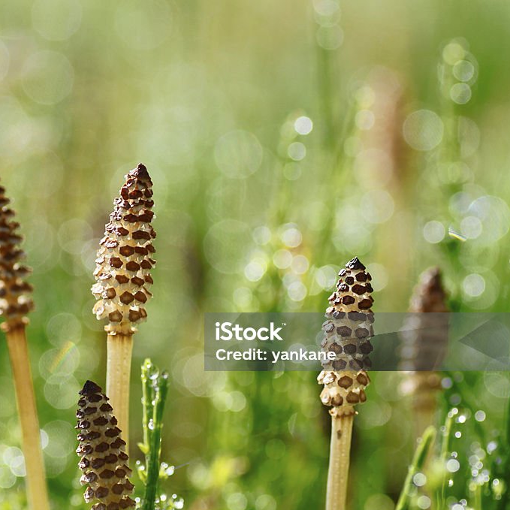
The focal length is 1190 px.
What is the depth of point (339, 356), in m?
0.21
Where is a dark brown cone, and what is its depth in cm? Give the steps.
Location: (127, 256)
Endpoints: (115, 333), (139, 164)
Size in the image = sqrt((139 - 115)^2 + (333 - 164)^2) = 171 px
True size ≈ 3.0 cm
Depth = focal length * true size / size in the image = 1190 * 3.0 / 171 = 20.9 cm
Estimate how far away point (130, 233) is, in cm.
20.9
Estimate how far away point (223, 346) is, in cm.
27.8
